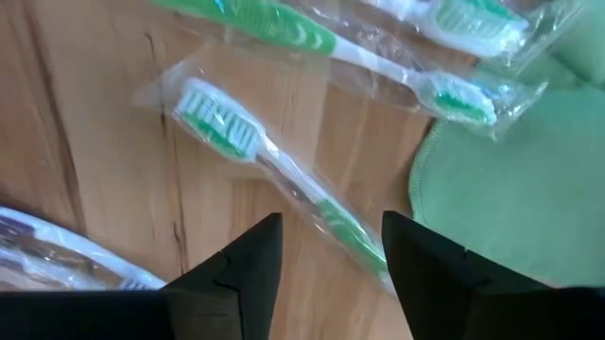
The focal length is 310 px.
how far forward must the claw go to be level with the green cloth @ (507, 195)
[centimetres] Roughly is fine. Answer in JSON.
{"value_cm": 2}
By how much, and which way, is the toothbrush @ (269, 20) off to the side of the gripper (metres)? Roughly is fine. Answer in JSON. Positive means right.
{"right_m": -0.02}
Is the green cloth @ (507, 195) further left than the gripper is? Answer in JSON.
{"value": false}
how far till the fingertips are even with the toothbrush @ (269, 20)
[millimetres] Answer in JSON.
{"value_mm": 6}
